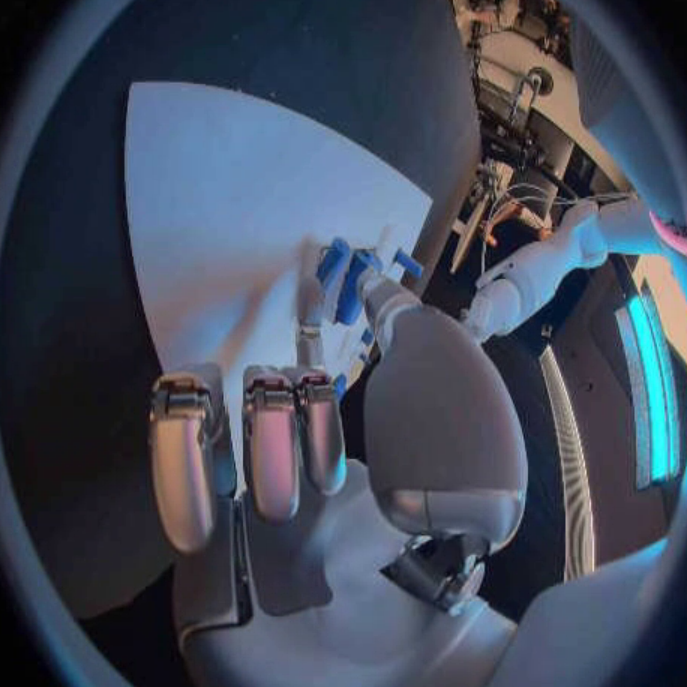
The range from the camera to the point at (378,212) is 19.6 cm.
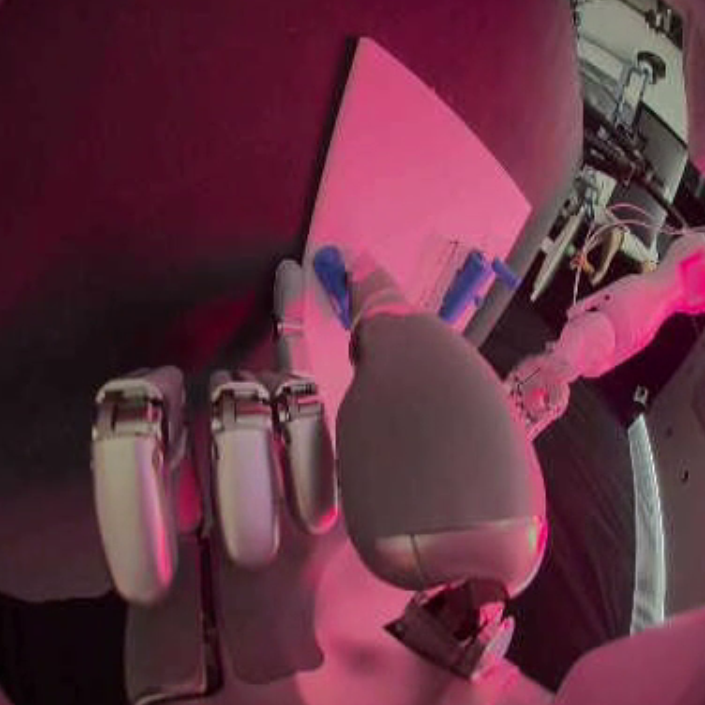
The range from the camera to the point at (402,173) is 12.9 cm.
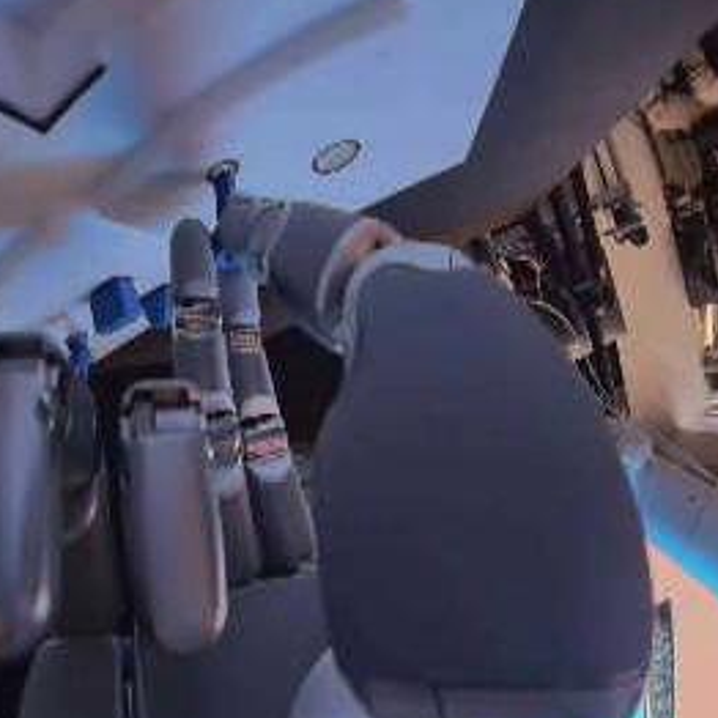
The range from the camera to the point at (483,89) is 15.6 cm.
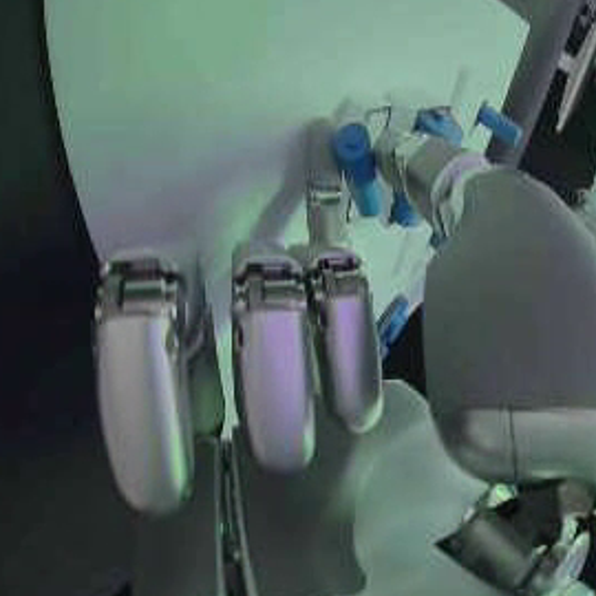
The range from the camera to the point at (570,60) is 79.9 cm.
